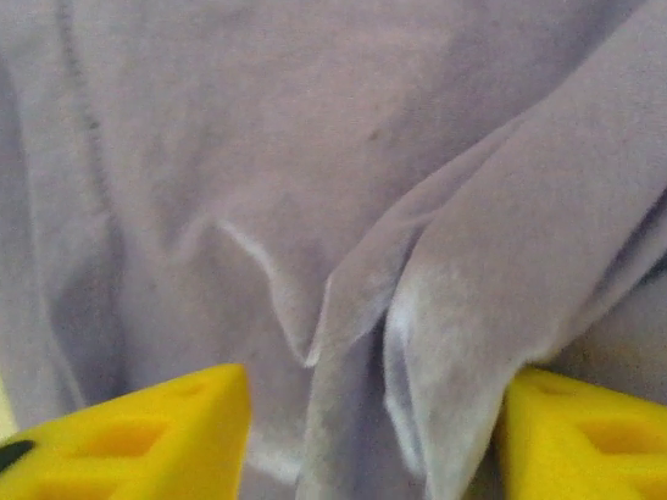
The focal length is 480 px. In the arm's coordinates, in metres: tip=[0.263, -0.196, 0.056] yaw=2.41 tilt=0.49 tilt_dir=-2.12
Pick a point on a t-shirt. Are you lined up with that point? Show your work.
T-shirt: pixel (350, 98)
Where the gripper would land: (374, 373)
Offset right in the picture ≈ -0.006 m
Offset up in the picture ≈ 0.065 m
Picture right, in the arm's axes = (cos(yaw), sin(yaw)) = (cos(2.41), sin(2.41)) = (-0.744, 0.668)
Picture up, in the arm's axes = (-sin(yaw), cos(yaw)) = (-0.668, -0.744)
Move = offset right · picture right + offset up · picture up = -0.006 · (-0.744, 0.668) + 0.065 · (-0.668, -0.744) = (-0.039, -0.052) m
Goal = tip + move = (0.263, -0.196) + (-0.039, -0.052) = (0.224, -0.248) m
Distance to move = √((-0.039)² + (-0.052)²) = 0.065 m
Lined up (within 0.02 m)? 0.065 ≥ 0.02, so no
